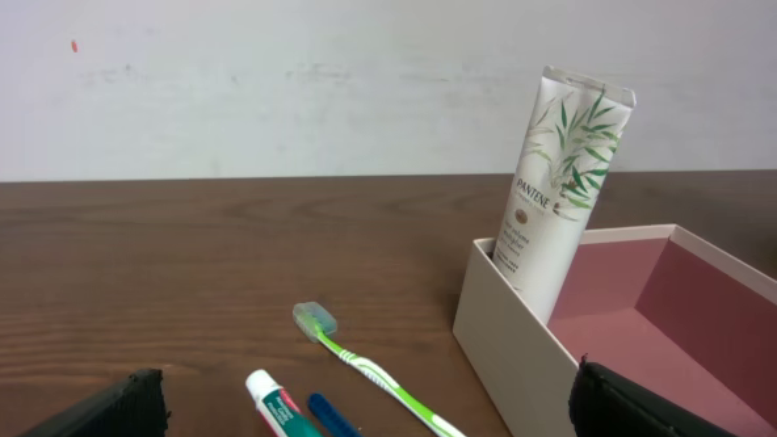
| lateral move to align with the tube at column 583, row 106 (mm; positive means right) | 120 |
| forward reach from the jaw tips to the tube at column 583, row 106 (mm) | 165 |
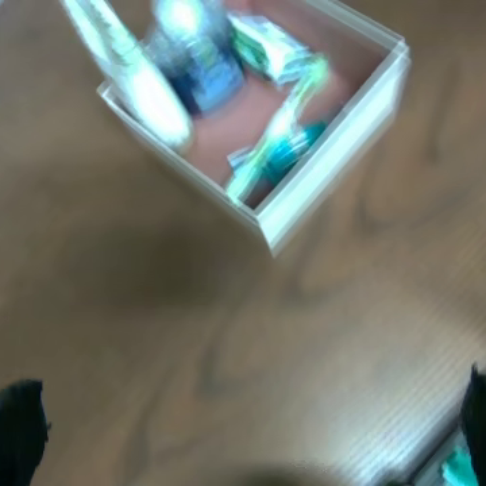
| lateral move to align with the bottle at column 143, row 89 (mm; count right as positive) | -78 |
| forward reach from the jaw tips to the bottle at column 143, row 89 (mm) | 281 |
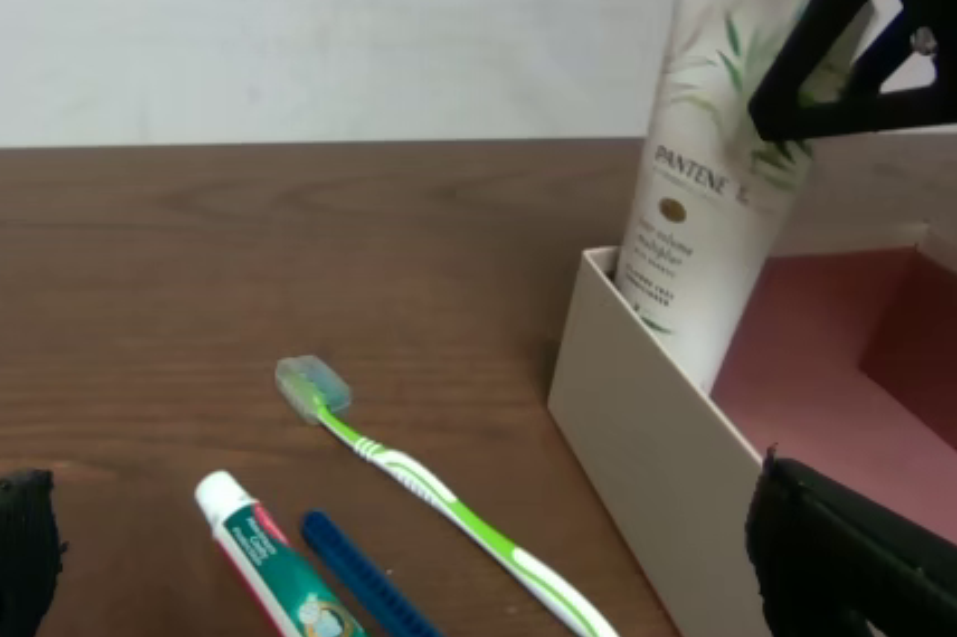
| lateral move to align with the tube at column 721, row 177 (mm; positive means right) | 113 |
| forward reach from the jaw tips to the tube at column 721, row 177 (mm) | 161 |
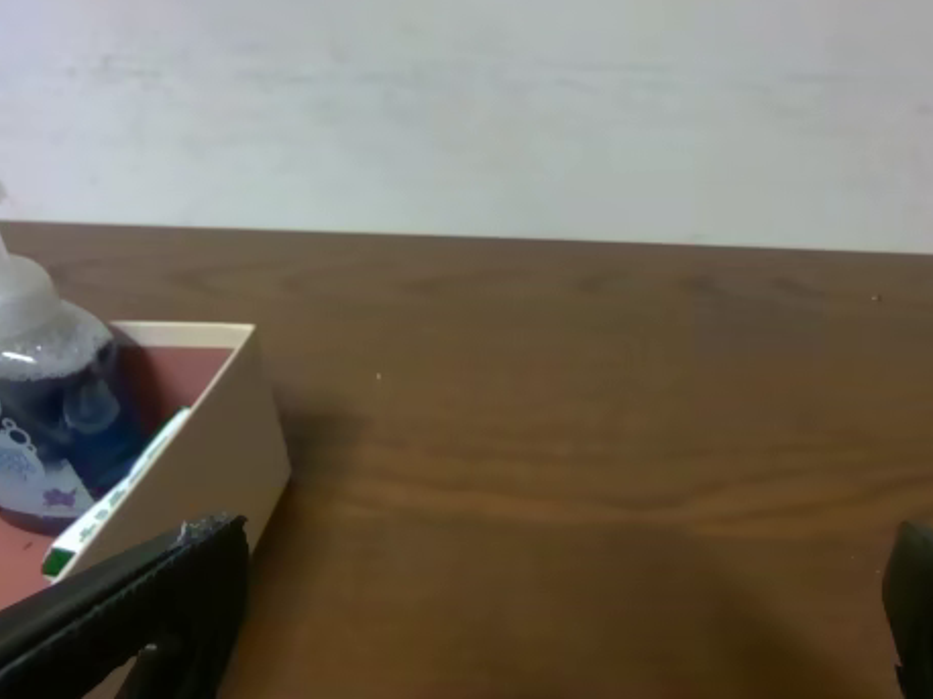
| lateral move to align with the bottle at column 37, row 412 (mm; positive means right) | -208 |
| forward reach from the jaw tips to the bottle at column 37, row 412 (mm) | 149 |
